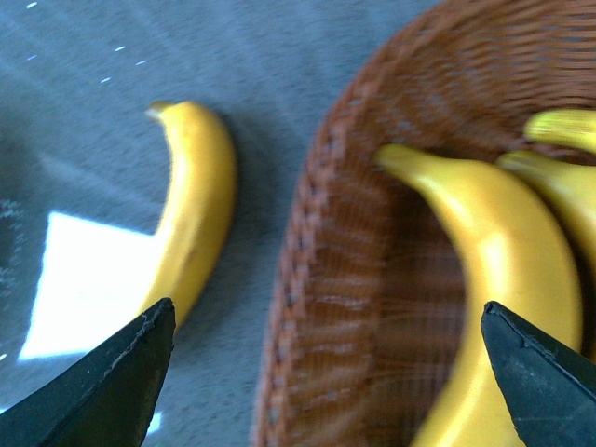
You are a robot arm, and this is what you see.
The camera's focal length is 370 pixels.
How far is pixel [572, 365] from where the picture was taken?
0.074 m.
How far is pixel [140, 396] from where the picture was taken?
0.081 m.
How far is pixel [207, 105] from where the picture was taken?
0.292 m.
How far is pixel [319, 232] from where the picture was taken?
0.176 m.
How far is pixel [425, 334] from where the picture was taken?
0.194 m.
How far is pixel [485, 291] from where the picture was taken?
0.157 m.
